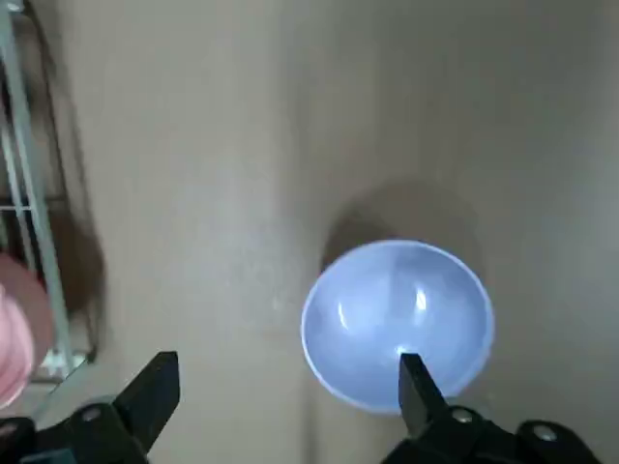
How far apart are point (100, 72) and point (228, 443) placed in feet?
1.116

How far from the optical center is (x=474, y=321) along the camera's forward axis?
0.898 ft

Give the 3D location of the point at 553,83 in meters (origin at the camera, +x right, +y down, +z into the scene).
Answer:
(0.175, -0.111, 0.268)

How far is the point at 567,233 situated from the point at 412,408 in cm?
25.3

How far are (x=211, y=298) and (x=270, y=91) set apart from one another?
0.572ft

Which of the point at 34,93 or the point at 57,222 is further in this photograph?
the point at 57,222

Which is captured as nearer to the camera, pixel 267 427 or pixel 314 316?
pixel 314 316

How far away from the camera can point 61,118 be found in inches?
11.16

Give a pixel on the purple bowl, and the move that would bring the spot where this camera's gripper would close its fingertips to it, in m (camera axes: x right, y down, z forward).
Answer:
(397,324), offset (0.077, 0.019, 0.144)

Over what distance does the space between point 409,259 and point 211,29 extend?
0.222 meters

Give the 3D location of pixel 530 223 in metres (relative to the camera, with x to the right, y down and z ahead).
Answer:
(0.173, -0.011, 0.294)

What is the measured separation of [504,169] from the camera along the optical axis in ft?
0.933

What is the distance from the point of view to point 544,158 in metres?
0.281

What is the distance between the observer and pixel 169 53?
270 mm

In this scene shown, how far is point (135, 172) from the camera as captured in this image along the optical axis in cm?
29.3

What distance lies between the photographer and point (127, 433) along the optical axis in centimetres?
8.2

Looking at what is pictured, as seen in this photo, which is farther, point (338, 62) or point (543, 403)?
point (543, 403)

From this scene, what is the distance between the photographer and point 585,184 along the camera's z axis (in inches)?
11.22
